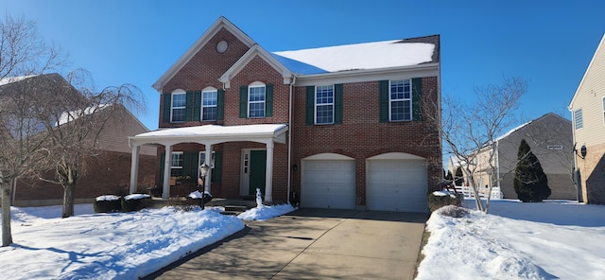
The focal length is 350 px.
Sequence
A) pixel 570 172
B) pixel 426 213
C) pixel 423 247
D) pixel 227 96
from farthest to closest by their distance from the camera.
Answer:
pixel 570 172, pixel 227 96, pixel 426 213, pixel 423 247

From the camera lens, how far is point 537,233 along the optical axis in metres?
8.43

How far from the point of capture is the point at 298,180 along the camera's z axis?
15.1 m

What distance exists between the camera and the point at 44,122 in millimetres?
9758

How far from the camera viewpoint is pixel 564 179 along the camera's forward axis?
26.9m

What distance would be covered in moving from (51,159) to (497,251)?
12062mm

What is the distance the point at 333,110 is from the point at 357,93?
126 cm

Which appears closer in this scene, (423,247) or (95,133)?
(423,247)

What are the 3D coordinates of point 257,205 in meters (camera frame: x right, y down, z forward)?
(-1.71, 2.50, 13.17)

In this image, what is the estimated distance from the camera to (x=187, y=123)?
1688 cm

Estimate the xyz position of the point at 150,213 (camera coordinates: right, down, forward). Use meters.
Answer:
(-4.92, 2.38, 11.23)

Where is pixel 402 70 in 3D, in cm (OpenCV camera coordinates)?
(402, -280, 1395)

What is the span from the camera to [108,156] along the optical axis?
20641mm

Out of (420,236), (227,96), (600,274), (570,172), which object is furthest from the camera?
(570,172)

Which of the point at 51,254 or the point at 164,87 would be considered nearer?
the point at 51,254

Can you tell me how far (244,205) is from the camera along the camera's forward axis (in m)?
13.7

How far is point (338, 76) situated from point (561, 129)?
77.0 ft

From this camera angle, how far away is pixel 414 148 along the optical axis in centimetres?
1362

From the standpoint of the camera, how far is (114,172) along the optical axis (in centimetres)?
2145

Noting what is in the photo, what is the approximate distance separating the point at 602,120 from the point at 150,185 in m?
23.1

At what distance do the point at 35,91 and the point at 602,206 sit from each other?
21168 mm

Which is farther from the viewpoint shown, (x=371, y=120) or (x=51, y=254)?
(x=371, y=120)

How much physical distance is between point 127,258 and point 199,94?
11746 mm
